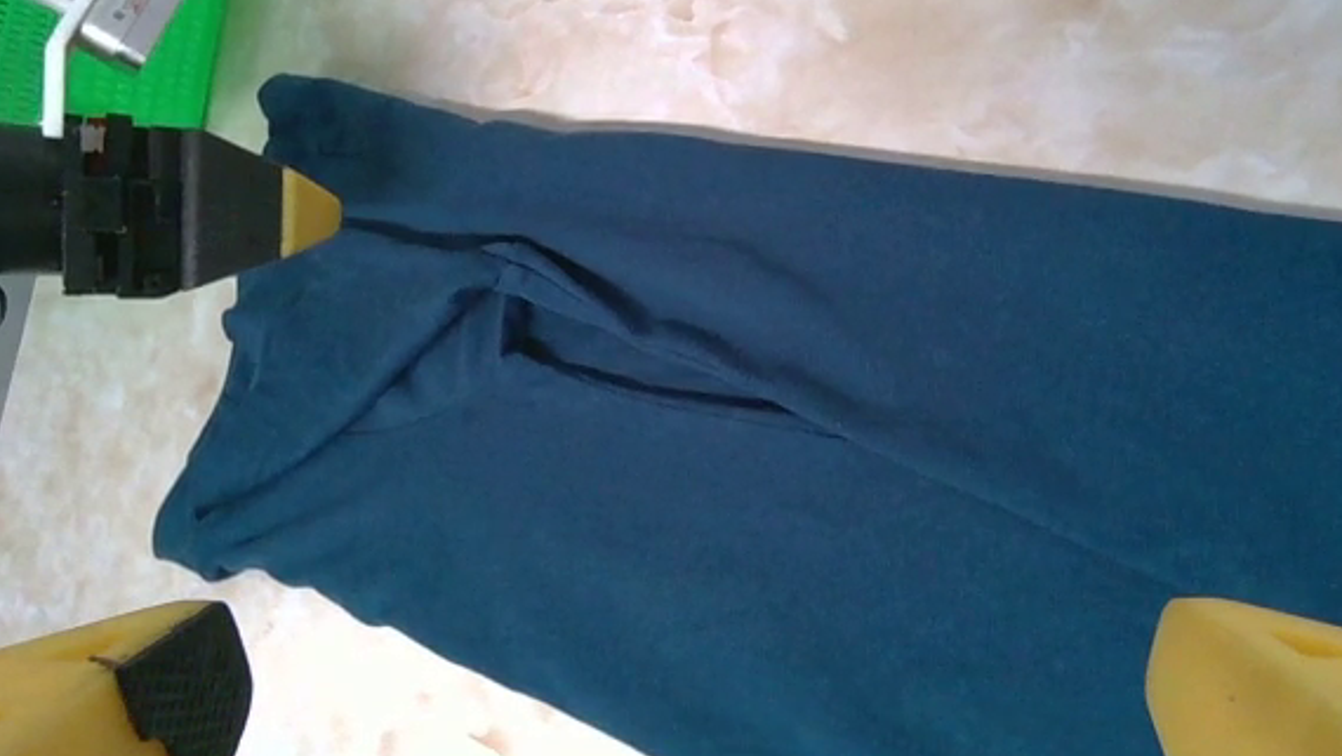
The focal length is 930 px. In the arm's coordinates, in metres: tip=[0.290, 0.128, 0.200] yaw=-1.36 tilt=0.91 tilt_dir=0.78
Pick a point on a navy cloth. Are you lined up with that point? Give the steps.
Navy cloth: at (815, 469)
Where the gripper would land if lowered vertically: (1101, 589)
Offset right in the image ≈ -0.080 m
Offset up in the image ≈ 0.037 m
Image right, in the arm's axes = (cos(yaw), sin(yaw)) = (cos(-1.36), sin(-1.36)) = (0.209, -0.978)
Image up, in the arm's axes = (-sin(yaw), cos(yaw)) = (0.978, 0.209)
Move = offset right × image right + offset up × image up = -0.080 × (0.209, -0.978) + 0.037 × (0.978, 0.209) = (0.019, 0.086) m
Goal = tip + move = (0.290, 0.128) + (0.019, 0.086) = (0.309, 0.214) m
Length of the move = √(0.019² + 0.086²) = 0.088 m
Lined up (within 0.02 m)? 0.088 ≥ 0.02, so no
